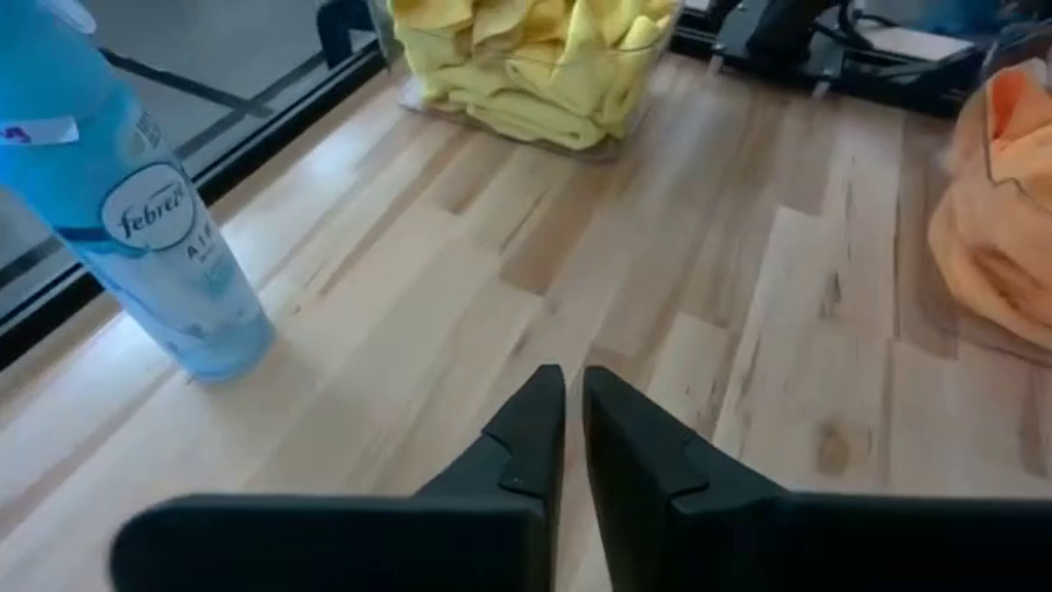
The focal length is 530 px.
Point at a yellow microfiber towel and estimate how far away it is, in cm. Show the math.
Pixel: (513, 112)
Endpoints: (452, 90), (595, 144)
Apparent size = sqrt((595 - 452)^2 + (144 - 90)^2) = 153 px
Physical size: about 13.8 cm
Depth = focal length * physical size / apparent size = 530 * 13.8 / 153 = 47.8 cm
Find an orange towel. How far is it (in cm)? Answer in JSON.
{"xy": [992, 221], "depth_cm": 33.0}
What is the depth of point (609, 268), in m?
0.389
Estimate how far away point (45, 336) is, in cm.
34.4
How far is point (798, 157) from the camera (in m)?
0.476
